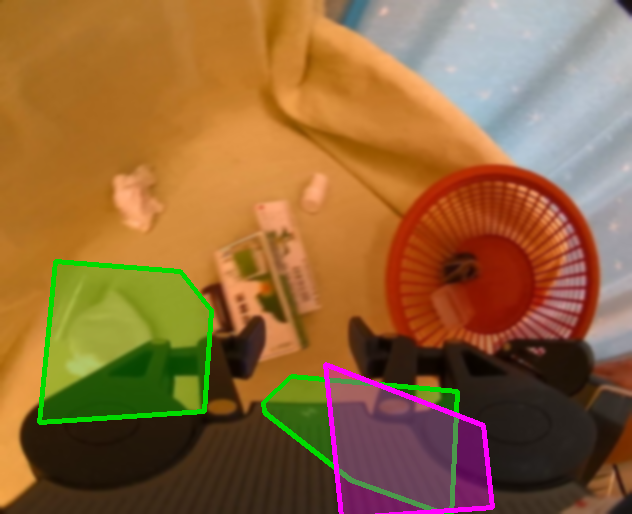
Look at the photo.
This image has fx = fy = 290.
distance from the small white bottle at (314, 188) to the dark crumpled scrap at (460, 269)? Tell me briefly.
They're about 0.214 meters apart.
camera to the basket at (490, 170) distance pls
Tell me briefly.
0.231 meters, roughly.
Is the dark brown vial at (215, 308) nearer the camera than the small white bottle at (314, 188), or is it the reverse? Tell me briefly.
That would be the dark brown vial.
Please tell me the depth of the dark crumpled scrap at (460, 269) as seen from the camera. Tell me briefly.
Maybe 0.347 meters.
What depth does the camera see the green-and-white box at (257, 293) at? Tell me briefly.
0.260 meters from the camera.
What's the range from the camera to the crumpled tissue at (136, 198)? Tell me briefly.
0.248 meters from the camera.
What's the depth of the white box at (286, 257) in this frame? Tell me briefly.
Its depth is about 0.300 meters.
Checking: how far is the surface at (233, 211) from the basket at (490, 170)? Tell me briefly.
It comes to 0.276 meters.
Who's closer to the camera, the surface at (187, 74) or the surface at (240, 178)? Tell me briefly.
The surface at (187, 74) sits closer.
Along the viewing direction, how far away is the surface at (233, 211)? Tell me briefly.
Estimated at 0.324 meters.
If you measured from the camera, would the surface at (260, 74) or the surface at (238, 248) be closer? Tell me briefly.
Going with the surface at (238, 248).
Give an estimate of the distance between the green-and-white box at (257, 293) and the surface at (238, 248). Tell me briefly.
That's roughly 0.047 meters.
